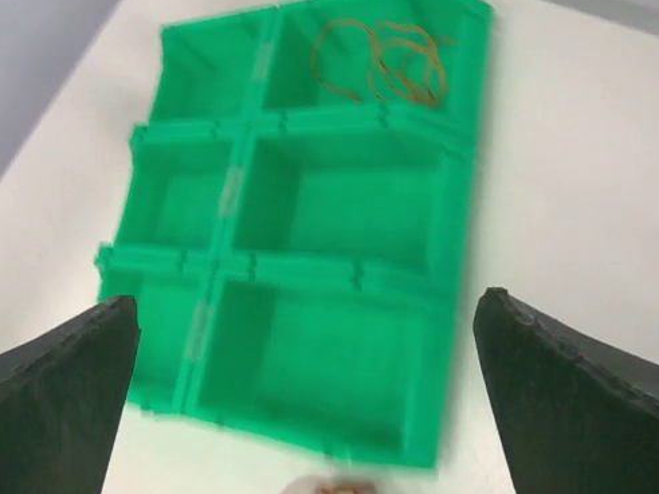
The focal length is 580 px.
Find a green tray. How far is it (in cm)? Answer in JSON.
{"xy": [336, 361], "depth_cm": 46.4}
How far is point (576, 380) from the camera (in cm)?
9.3
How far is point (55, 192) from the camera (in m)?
0.71
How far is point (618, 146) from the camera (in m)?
0.41
